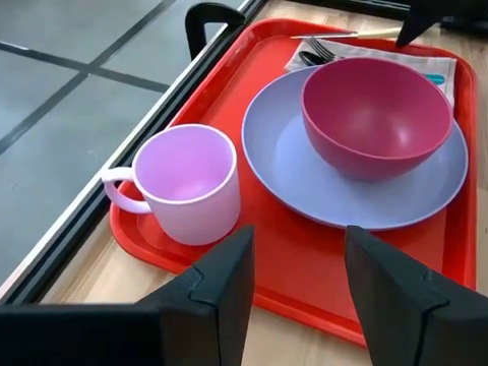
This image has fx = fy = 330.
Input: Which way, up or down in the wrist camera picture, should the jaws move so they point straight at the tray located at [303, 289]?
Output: That's a move down.
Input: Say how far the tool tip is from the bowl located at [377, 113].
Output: It's 317 mm.
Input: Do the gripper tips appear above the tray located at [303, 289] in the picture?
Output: Yes.
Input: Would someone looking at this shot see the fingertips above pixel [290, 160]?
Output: No.
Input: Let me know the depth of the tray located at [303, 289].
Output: 302 mm, roughly.
